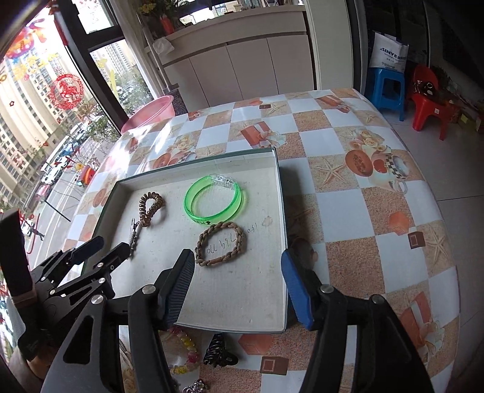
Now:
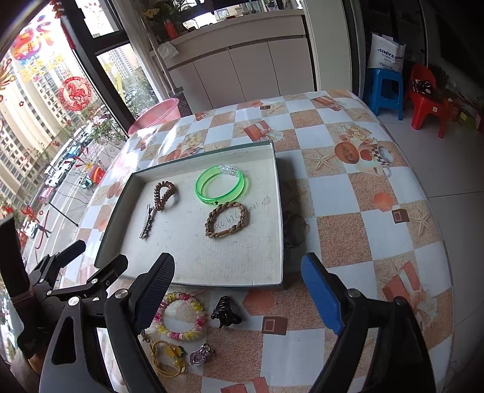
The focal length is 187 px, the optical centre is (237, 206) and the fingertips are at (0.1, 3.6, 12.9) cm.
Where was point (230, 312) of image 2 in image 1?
[225, 352]
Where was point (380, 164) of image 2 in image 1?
[396, 178]
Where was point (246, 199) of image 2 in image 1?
[243, 218]
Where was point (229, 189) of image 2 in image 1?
[223, 206]
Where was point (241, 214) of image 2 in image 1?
[238, 238]
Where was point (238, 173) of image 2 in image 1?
[234, 186]
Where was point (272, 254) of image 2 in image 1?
[274, 288]
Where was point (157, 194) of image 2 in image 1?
[142, 207]
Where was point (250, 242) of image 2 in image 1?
[248, 273]
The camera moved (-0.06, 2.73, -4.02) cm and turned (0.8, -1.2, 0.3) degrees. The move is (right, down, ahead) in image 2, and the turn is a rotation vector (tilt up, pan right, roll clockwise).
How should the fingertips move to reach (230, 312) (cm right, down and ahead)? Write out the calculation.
Same point in image 1: (225, 352)
Lens distortion: too large to triangulate
Estimated depth ≈ 17.0 cm
Right of the camera ≈ -0.7 cm
Down from the camera ≈ 11.0 cm
From the fingertips = (right, down, depth) - fingertips = (-0.7, 11.0, 17.0) - (0.1, 3.6, 12.9) = (-0.8, 7.4, 4.1) cm
If I closed now, would that point be between the fingertips? no
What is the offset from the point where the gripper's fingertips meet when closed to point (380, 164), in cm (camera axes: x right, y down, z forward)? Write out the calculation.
Same point in image 1: (396, 178)
Lens distortion: too large to triangulate
Estimated depth ≈ 22.0 cm
Right of the camera ≈ 22.3 cm
Down from the camera ≈ -6.5 cm
From the fingertips = (right, down, depth) - fingertips = (22.3, -6.5, 22.0) - (0.1, 3.6, 12.9) = (22.2, -10.1, 9.1) cm
If I closed now, would that point be between the fingertips? no
